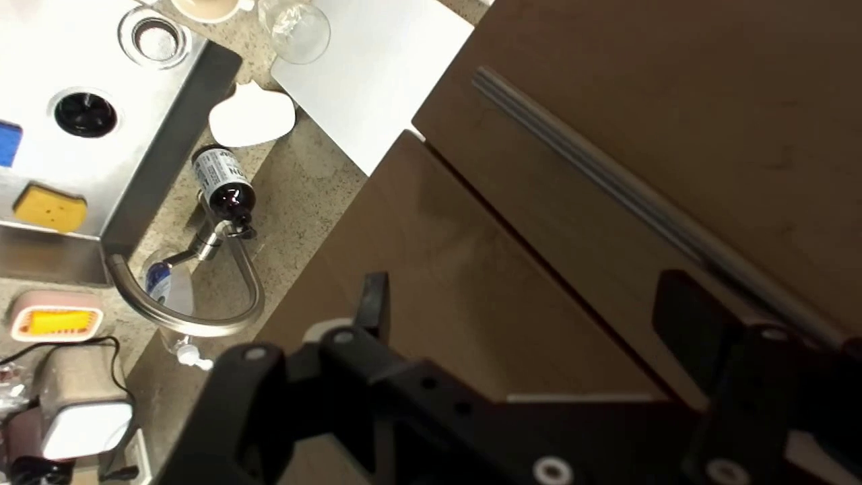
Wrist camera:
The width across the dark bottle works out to 71 mm.
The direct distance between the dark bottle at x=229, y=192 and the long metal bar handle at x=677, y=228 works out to 744 mm.
